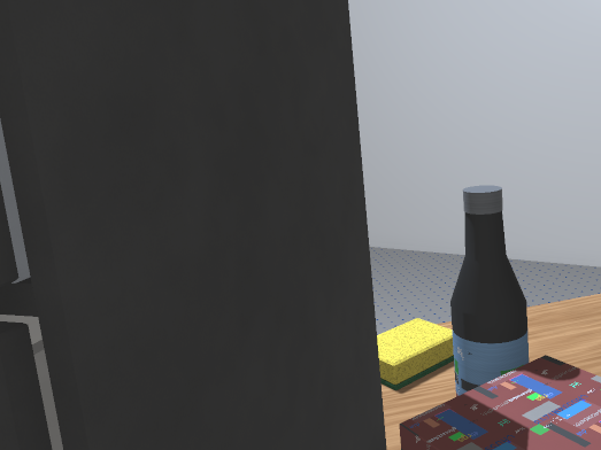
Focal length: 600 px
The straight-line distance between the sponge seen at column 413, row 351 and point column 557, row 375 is 226 mm.
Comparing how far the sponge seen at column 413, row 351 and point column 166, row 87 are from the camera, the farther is the sponge seen at column 413, row 351.
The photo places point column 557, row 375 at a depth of 437 mm.
